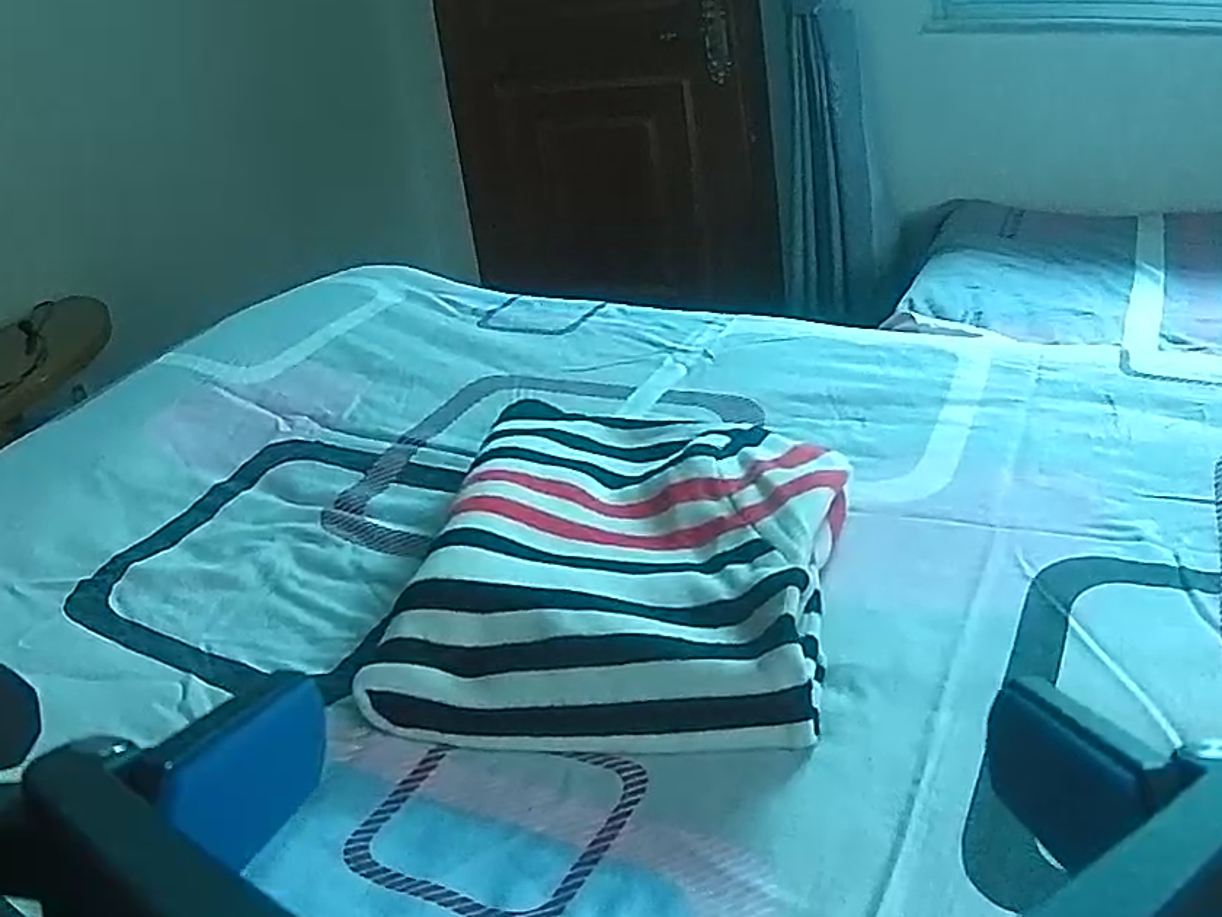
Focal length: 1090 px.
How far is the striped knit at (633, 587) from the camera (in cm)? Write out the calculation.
Actual size: about 21.3 cm
Endpoints: (422, 565), (820, 608)
Apparent size = sqrt((820 - 422)^2 + (608 - 565)^2) = 400 px
Distance = focal length * actual size / apparent size = 1090 * 21.3 / 400 = 58.0 cm
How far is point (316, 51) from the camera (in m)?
2.243
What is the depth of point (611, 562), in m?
0.602
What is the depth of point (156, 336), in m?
1.990
